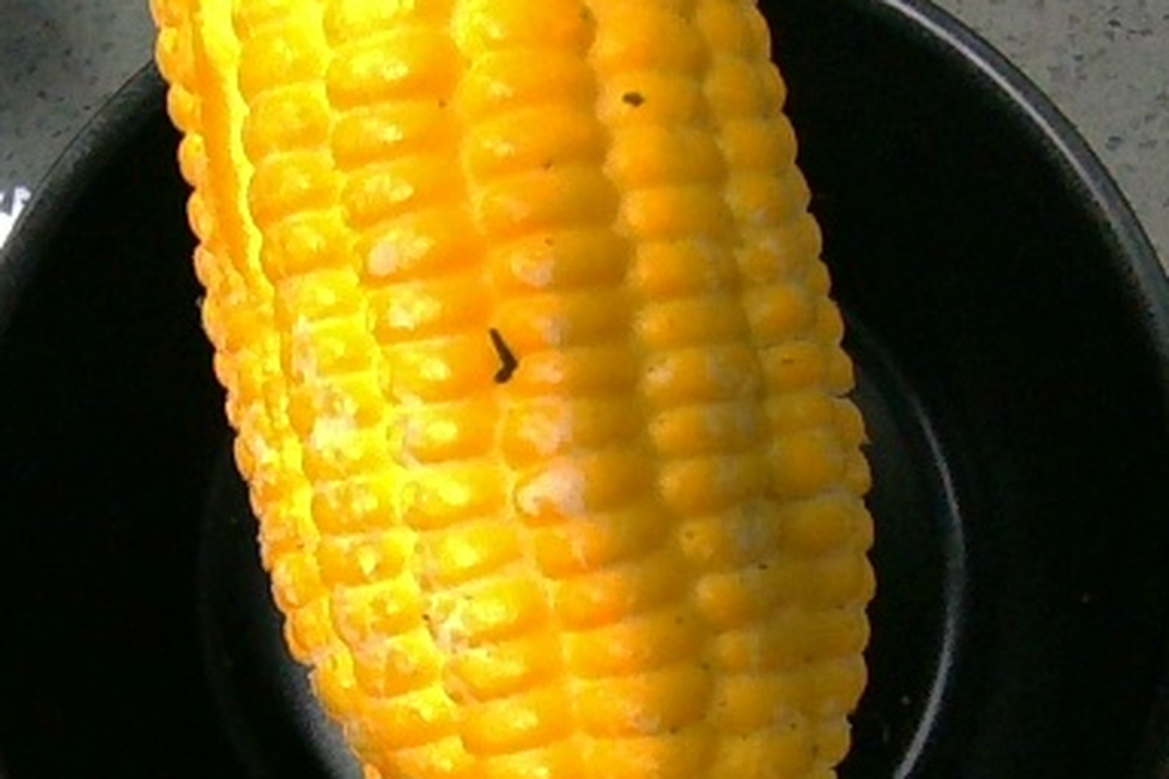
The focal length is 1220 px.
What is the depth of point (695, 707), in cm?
8.0
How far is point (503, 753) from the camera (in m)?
0.08
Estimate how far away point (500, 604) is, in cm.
7.9
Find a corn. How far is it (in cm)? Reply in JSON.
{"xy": [525, 324], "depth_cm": 7.8}
